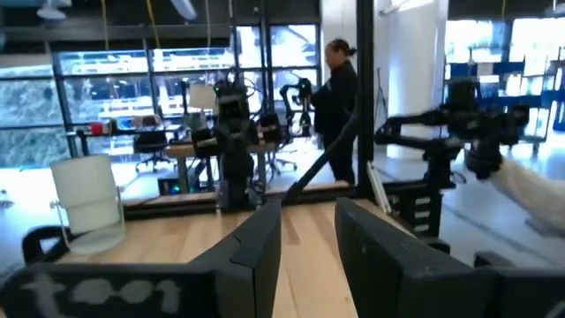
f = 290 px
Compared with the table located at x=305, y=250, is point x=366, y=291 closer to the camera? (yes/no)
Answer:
yes
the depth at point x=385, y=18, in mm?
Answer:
4033 mm
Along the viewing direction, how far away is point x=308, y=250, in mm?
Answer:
561 mm
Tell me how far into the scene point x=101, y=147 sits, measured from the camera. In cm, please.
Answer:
425.1 cm
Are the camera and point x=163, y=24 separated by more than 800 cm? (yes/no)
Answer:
no
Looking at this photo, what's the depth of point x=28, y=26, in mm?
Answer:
3954 mm
